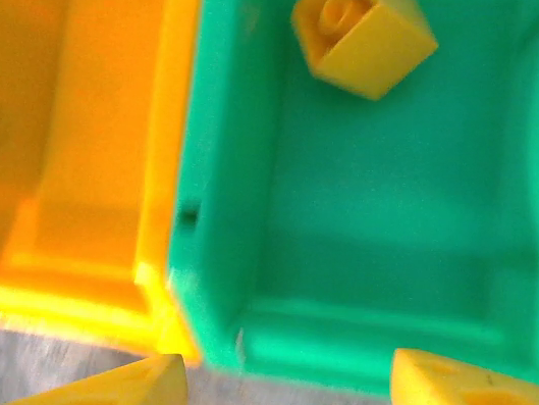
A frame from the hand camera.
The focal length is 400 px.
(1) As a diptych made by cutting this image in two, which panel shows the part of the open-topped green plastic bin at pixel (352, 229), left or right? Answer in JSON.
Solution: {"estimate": "right"}
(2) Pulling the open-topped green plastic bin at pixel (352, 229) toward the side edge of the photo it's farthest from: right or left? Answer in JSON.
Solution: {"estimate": "left"}
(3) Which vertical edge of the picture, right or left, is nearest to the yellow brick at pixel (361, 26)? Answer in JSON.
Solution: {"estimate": "right"}
